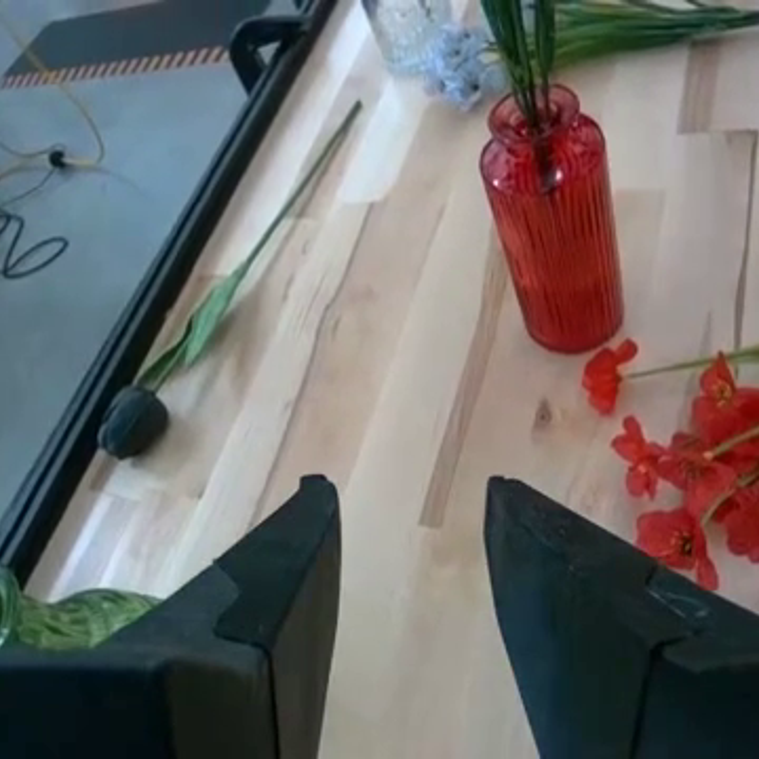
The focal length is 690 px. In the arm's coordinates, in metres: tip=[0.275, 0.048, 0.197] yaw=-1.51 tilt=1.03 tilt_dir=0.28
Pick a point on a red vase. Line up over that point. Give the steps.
Red vase: at (549, 192)
Going straight down, the gripper lands at: (561, 731)
Gap right in the picture ≈ 0.039 m
Gap up in the picture ≈ 0.172 m
Picture right, in the arm's axes = (cos(yaw), sin(yaw)) = (cos(-1.51), sin(-1.51)) = (0.061, -0.998)
Picture up, in the arm's axes = (-sin(yaw), cos(yaw)) = (0.998, 0.061)
Move = gap right * picture right + gap up * picture up = 0.039 * (0.061, -0.998) + 0.172 * (0.998, 0.061) = (0.174, -0.028) m
New position = tip + move = (0.275, 0.048) + (0.174, -0.028) = (0.449, 0.020) m
Length of the move = sqrt(0.174^2 + (-0.028)^2) = 0.176 m
Lined up already (within 0.02 m)? 0.176 >= 0.02, so no
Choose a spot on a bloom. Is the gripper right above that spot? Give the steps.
Bloom: at (671, 538)
Going straight down, the gripper lands at: (561, 731)
Gap right in the picture ≈ 0.053 m
Gap up in the picture ≈ 0.054 m
Picture right, in the arm's axes = (cos(yaw), sin(yaw)) = (cos(-1.51), sin(-1.51)) = (0.061, -0.998)
Picture up, in the arm's axes = (-sin(yaw), cos(yaw)) = (0.998, 0.061)
Move = gap right * picture right + gap up * picture up = 0.053 * (0.061, -0.998) + 0.054 * (0.998, 0.061) = (0.057, -0.050) m
New position = tip + move = (0.275, 0.048) + (0.057, -0.050) = (0.332, -0.002) m
Length of the move = sqrt(0.057^2 + (-0.050)^2) = 0.076 m
Lined up (within 0.02 m)? 0.076 >= 0.02, so no
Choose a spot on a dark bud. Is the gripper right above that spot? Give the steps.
Dark bud: at (138, 412)
Going straight down, the gripper lands at: (561, 731)
Gap right in the picture ≈ -0.213 m
Gap up in the picture ≈ 0.182 m
Picture right, in the arm's axes = (cos(yaw), sin(yaw)) = (cos(-1.51), sin(-1.51)) = (0.061, -0.998)
Picture up, in the arm's axes = (-sin(yaw), cos(yaw)) = (0.998, 0.061)
Move = gap right * picture right + gap up * picture up = -0.213 * (0.061, -0.998) + 0.182 * (0.998, 0.061) = (0.169, 0.224) m
New position = tip + move = (0.275, 0.048) + (0.169, 0.224) = (0.444, 0.272) m
Length of the move = sqrt(0.169^2 + 0.224^2) = 0.281 m
Lined up (within 0.02 m)? 0.281 >= 0.02, so no
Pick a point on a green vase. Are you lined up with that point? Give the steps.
Green vase: at (72, 623)
Going straight down, the gripper lands at: (561, 731)
Gap right in the picture ≈ -0.168 m
Gap up in the picture ≈ 0.033 m
Picture right, in the arm's axes = (cos(yaw), sin(yaw)) = (cos(-1.51), sin(-1.51)) = (0.061, -0.998)
Picture up, in the arm's axes = (-sin(yaw), cos(yaw)) = (0.998, 0.061)
Move = gap right * picture right + gap up * picture up = -0.168 * (0.061, -0.998) + 0.033 * (0.998, 0.061) = (0.023, 0.170) m
New position = tip + move = (0.275, 0.048) + (0.023, 0.170) = (0.298, 0.218) m
Length of the move = sqrt(0.023^2 + 0.170^2) = 0.172 m
Lined up (within 0.02 m)? 0.172 >= 0.02, so no
